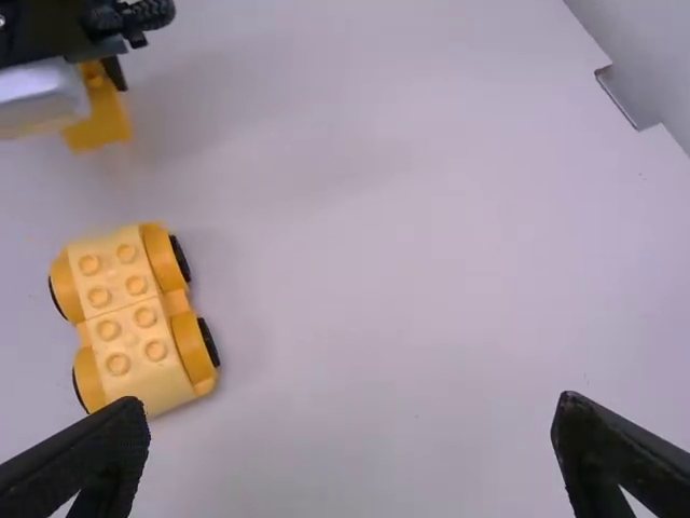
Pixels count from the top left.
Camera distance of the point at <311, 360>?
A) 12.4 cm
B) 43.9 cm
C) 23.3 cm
C
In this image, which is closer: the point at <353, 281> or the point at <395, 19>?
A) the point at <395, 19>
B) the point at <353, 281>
B
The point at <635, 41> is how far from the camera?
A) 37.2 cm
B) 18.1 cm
A
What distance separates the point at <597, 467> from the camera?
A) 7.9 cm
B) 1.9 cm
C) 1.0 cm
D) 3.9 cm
A
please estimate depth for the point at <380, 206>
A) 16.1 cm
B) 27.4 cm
B
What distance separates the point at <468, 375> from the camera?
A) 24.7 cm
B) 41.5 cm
A
